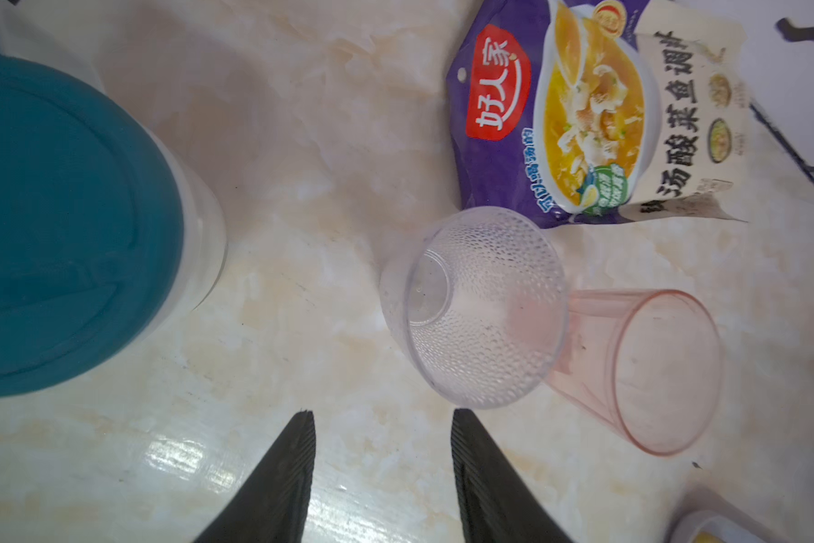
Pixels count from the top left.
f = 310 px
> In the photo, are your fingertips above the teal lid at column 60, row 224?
no
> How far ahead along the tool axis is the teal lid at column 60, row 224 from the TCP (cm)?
1.6 centimetres
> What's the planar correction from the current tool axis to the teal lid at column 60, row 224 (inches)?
3.3 inches to the left / 2.3 inches up
